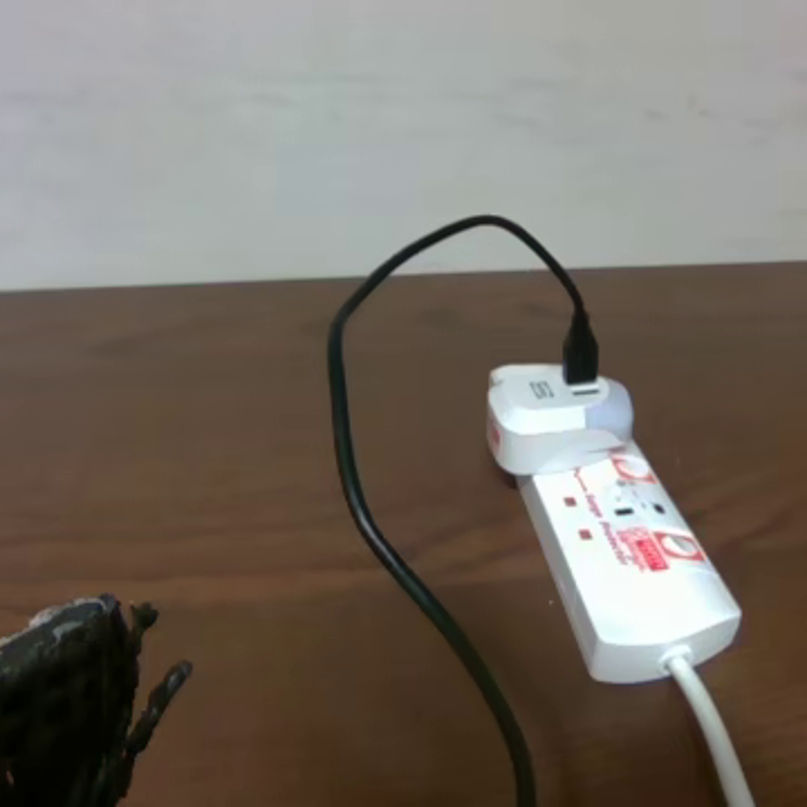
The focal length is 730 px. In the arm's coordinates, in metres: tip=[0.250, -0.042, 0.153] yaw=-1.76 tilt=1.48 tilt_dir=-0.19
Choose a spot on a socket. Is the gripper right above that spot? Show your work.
Socket: at (637, 550)
Where the gripper would land: below the picture
Error right in the picture ≈ 0.066 m
Error up in the picture ≈ 0.175 m
Picture right, in the arm's axes = (cos(yaw), sin(yaw)) = (cos(-1.76), sin(-1.76)) = (-0.188, -0.982)
Picture up, in the arm's axes = (-sin(yaw), cos(yaw)) = (0.982, -0.188)
Move = error right × picture right + error up × picture up = 0.066 × (-0.188, -0.982) + 0.175 × (0.982, -0.188) = (0.159, -0.098) m
Goal = tip + move = (0.250, -0.042) + (0.159, -0.098) = (0.409, -0.140) m
Length of the move = √(0.159² + (-0.098)²) = 0.187 m
Lined up (within 0.02 m)? 0.187 ≥ 0.02, so no
